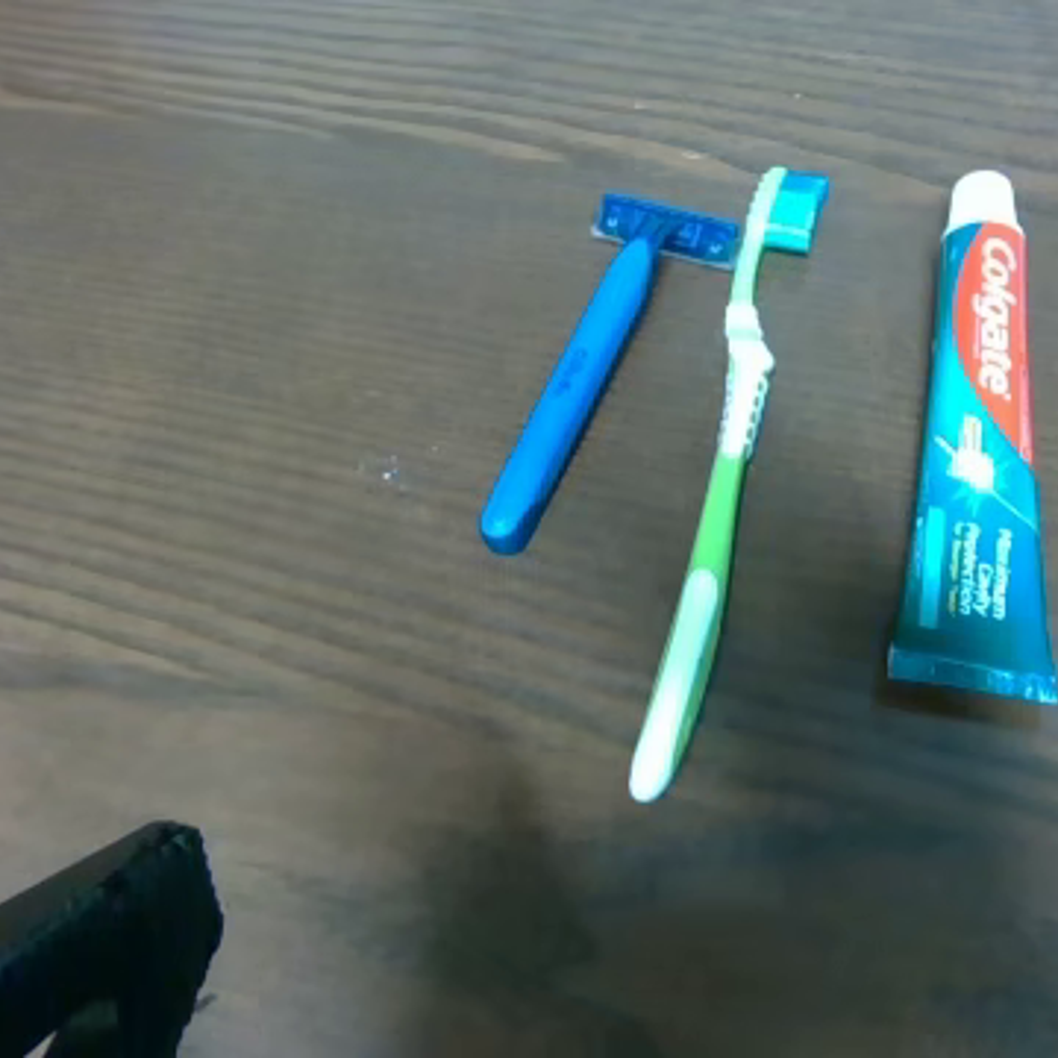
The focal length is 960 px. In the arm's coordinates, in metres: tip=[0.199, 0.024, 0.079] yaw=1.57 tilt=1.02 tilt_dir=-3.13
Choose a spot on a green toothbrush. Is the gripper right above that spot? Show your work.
Green toothbrush: pixel (789, 201)
Spot straight below the gripper: (644, 988)
Error right in the picture: about 0.039 m
Error up in the picture: about 0.198 m
Picture right, in the arm's axes = (cos(yaw), sin(yaw)) = (cos(1.57), sin(1.57)) = (0.001, 1.000)
Picture up, in the arm's axes = (-sin(yaw), cos(yaw)) = (-1.000, 0.001)
Move = error right * picture right + error up * picture up = 0.039 * (0.001, 1.000) + 0.198 * (-1.000, 0.001) = (-0.198, 0.039) m
New position = tip + move = (0.199, 0.024) + (-0.198, 0.039) = (0.001, 0.063) m
Distance to move = sqrt((-0.198)^2 + 0.039^2) = 0.202 m
Lined up (within 0.02 m)? 0.202 >= 0.02, so no
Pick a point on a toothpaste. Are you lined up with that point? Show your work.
Toothpaste: pixel (971, 642)
Spot straight below the gripper: (644, 988)
Error right in the picture: about 0.067 m
Error up in the picture: about 0.064 m
Picture right, in the arm's axes = (cos(yaw), sin(yaw)) = (cos(1.57), sin(1.57)) = (0.001, 1.000)
Picture up, in the arm's axes = (-sin(yaw), cos(yaw)) = (-1.000, 0.001)
Move = error right * picture right + error up * picture up = 0.067 * (0.001, 1.000) + 0.064 * (-1.000, 0.001) = (-0.064, 0.067) m
New position = tip + move = (0.199, 0.024) + (-0.064, 0.067) = (0.135, 0.091) m
Distance to move = sqrt((-0.064)^2 + 0.067^2) = 0.093 m
Lined up (within 0.02 m)? 0.093 >= 0.02, so no
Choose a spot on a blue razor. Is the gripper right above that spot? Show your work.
Blue razor: pixel (656, 230)
Spot straight below the gripper: (644, 988)
Error right in the picture: about 0.002 m
Error up in the picture: about 0.190 m
Picture right, in the arm's axes = (cos(yaw), sin(yaw)) = (cos(1.57), sin(1.57)) = (0.001, 1.000)
Picture up, in the arm's axes = (-sin(yaw), cos(yaw)) = (-1.000, 0.001)
Move = error right * picture right + error up * picture up = 0.002 * (0.001, 1.000) + 0.190 * (-1.000, 0.001) = (-0.190, 0.002) m
New position = tip + move = (0.199, 0.024) + (-0.190, 0.002) = (0.009, 0.026) m
Distance to move = sqrt((-0.190)^2 + 0.002^2) = 0.190 m
Lined up (within 0.02 m)? 0.190 >= 0.02, so no
